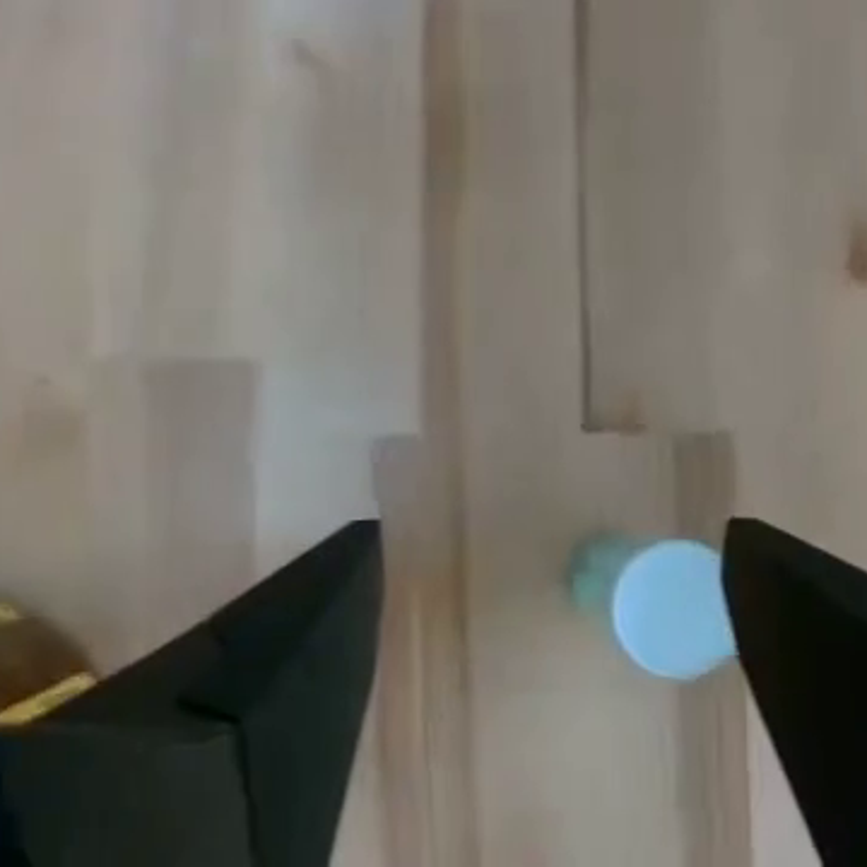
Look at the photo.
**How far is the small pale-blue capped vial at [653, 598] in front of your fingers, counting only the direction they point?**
1.4 inches

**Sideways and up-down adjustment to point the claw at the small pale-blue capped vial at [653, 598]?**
right 0.8 inches, then down 1.1 inches

